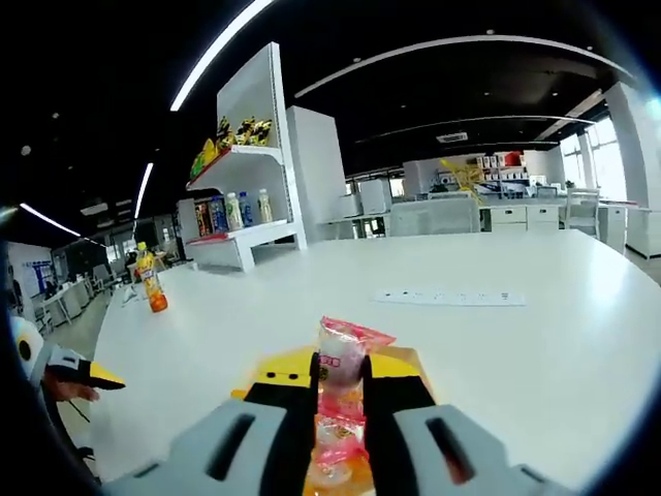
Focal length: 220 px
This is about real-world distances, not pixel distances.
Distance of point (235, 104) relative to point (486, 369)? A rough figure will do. ~167 cm
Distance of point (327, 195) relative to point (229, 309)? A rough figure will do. ~272 cm
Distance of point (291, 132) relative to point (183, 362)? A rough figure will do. ~297 cm
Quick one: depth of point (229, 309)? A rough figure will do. ~47 cm
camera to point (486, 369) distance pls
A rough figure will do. ~17 cm
